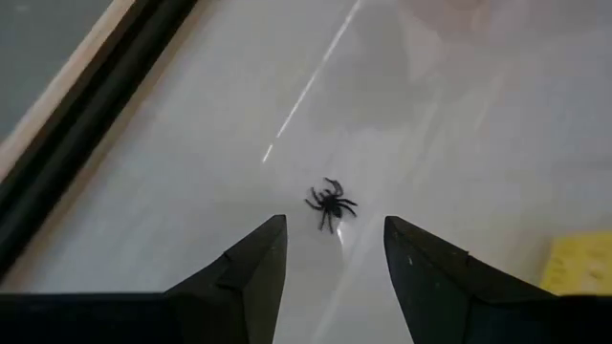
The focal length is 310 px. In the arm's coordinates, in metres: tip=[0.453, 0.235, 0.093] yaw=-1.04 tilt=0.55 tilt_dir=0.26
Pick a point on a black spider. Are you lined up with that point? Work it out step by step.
Black spider: at (330, 202)
Going straight down, the gripper lands at: (301, 230)
Gap right in the picture ≈ 0.019 m
Gap up in the picture ≈ 0.018 m
Picture right, in the arm's axes = (cos(yaw), sin(yaw)) = (cos(-1.04), sin(-1.04)) = (0.506, -0.862)
Picture up, in the arm's axes = (-sin(yaw), cos(yaw)) = (0.862, 0.506)
Move = gap right * picture right + gap up * picture up = 0.019 * (0.506, -0.862) + 0.018 * (0.862, 0.506) = (0.025, -0.007) m
Goal = tip + move = (0.453, 0.235) + (0.025, -0.007) = (0.478, 0.228) m
Length of the move = sqrt(0.025^2 + (-0.007)^2) = 0.026 m
Lined up (within 0.02 m)? 0.026 >= 0.02, so no
